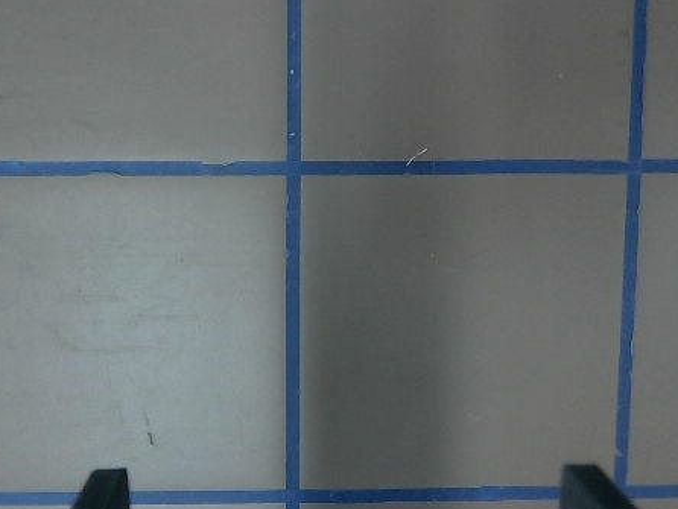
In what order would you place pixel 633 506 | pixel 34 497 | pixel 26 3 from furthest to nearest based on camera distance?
pixel 34 497 → pixel 26 3 → pixel 633 506

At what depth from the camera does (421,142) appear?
495mm

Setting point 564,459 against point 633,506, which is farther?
point 564,459

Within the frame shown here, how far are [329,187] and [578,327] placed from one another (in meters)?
0.206

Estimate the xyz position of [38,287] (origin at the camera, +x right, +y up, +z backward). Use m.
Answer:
(-0.212, -0.024, -0.485)

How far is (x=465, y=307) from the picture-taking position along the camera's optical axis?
51.2 centimetres

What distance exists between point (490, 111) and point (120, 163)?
26.1 cm

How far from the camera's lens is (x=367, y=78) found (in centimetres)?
48.7

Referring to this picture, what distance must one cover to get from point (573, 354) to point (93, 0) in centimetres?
42.1

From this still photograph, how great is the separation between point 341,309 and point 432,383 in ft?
0.281

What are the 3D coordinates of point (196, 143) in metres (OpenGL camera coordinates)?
(-0.099, 0.077, -0.482)

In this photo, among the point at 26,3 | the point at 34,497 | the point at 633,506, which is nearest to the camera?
the point at 633,506

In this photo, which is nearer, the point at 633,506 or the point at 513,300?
the point at 633,506

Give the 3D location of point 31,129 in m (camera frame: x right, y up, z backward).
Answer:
(-0.214, 0.086, -0.472)

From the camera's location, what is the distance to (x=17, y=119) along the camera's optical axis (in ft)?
1.541

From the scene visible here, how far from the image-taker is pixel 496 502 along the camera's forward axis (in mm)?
532

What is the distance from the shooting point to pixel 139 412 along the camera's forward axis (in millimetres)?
502

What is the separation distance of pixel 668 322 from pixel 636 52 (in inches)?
7.64

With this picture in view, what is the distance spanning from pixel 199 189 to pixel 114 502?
37.0 centimetres

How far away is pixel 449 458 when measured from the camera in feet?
1.723

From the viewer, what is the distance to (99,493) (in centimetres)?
13.2

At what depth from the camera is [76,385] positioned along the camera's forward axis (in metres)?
0.496

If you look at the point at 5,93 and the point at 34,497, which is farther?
the point at 34,497
